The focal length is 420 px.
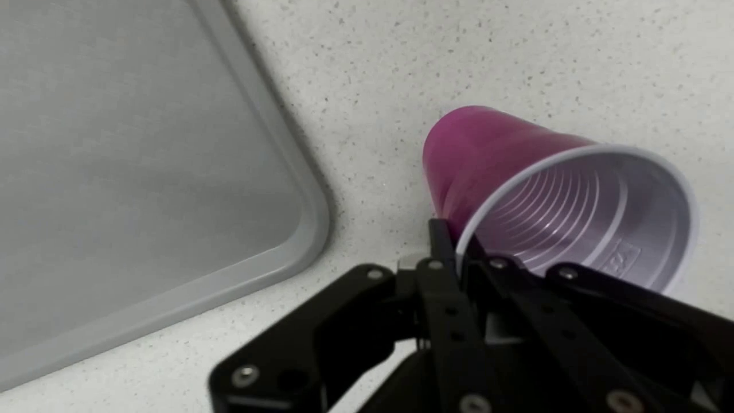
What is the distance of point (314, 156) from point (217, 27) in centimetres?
9.7

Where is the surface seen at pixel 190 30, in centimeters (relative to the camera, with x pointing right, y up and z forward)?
(-10.1, 9.5, 23.3)

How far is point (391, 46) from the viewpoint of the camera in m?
0.25

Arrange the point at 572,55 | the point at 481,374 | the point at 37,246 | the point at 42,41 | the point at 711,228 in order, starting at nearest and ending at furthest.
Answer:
the point at 481,374, the point at 42,41, the point at 572,55, the point at 37,246, the point at 711,228

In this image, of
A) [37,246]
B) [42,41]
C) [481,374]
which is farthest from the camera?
[37,246]

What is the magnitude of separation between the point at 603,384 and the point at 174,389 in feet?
1.31

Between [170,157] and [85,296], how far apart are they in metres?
0.14

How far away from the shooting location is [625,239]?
178 millimetres

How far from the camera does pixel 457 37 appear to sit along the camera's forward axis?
251 mm

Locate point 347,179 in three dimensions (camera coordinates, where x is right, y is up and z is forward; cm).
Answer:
(-1.6, 1.5, 29.2)

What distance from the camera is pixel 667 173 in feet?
0.47

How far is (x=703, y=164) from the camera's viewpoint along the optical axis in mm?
314

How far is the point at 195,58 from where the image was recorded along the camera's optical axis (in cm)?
24.0

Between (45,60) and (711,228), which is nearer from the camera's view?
(45,60)

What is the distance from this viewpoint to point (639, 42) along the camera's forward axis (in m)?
0.26

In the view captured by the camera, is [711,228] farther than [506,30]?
Yes

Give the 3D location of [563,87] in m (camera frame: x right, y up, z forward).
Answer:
(0.126, 0.075, 0.273)

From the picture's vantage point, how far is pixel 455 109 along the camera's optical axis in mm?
273

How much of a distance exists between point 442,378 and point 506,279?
0.05 metres

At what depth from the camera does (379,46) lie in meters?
0.25

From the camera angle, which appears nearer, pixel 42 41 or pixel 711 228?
pixel 42 41

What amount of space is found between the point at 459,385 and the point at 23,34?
0.924 ft

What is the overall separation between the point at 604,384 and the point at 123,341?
34.6 cm
